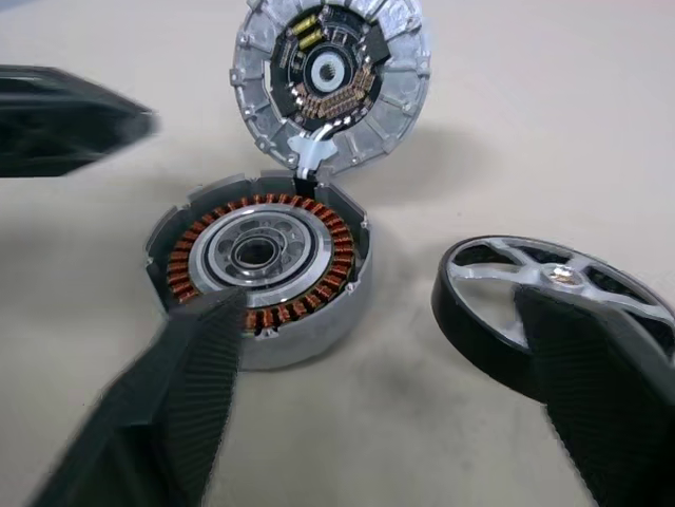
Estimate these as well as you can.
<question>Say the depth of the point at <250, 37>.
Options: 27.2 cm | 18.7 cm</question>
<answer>18.7 cm</answer>
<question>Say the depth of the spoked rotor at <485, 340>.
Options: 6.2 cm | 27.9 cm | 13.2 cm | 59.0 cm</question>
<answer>13.2 cm</answer>
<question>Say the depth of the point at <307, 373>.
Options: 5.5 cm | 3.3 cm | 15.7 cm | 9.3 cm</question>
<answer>15.7 cm</answer>
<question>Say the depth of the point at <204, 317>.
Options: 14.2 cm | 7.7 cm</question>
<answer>7.7 cm</answer>
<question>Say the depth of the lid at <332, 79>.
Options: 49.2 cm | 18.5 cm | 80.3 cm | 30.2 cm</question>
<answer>18.5 cm</answer>
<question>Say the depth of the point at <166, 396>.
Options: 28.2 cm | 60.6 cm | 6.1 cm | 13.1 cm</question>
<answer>6.1 cm</answer>
